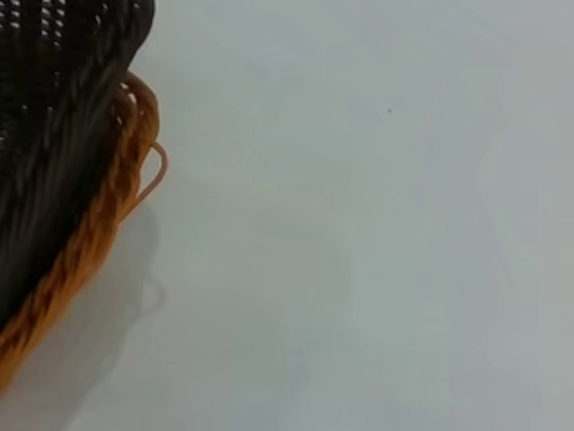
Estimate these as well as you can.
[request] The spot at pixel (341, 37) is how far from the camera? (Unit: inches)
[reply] Roughly 28.4 inches from the viewpoint.
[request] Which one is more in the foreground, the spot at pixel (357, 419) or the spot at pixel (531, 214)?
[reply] The spot at pixel (357, 419), I think.
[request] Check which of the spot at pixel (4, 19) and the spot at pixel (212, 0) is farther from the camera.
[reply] The spot at pixel (212, 0) is more distant.
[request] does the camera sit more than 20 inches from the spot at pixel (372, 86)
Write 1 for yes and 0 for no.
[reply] 1
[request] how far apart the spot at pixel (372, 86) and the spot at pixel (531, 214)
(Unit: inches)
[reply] Best guess: 5.0 inches.
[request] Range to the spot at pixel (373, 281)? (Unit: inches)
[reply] I'd say 23.5 inches.
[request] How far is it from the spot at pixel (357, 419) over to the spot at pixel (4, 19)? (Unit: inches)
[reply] That's roughly 10.5 inches.
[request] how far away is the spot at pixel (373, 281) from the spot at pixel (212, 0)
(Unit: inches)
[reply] Roughly 9.4 inches in a straight line.
